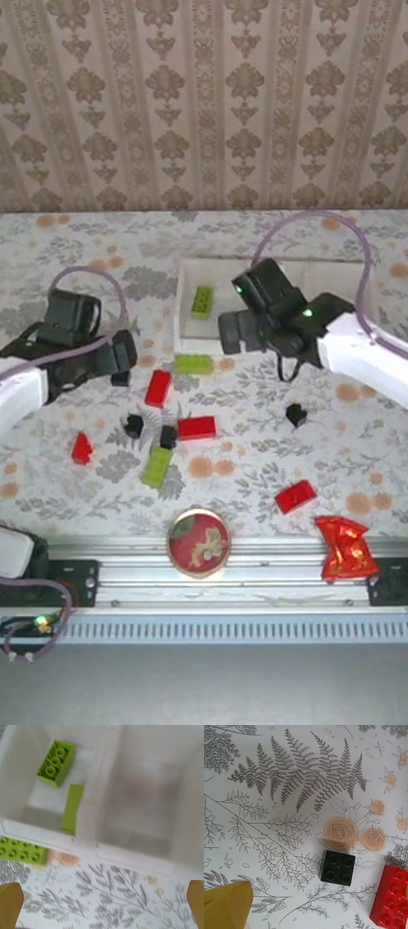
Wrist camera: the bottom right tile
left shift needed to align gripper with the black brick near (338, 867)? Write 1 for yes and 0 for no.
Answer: 0
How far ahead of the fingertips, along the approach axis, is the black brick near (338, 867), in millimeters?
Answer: 63 millimeters
